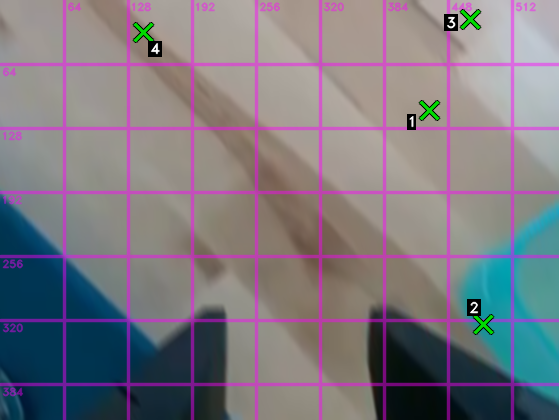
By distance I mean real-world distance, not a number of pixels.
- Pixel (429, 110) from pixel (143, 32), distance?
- 13.0 cm
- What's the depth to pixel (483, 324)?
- 24.7 cm
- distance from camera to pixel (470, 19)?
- 28.2 cm
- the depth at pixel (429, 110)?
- 27.0 cm
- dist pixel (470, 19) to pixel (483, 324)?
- 13.7 cm
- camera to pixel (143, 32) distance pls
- 26.9 cm
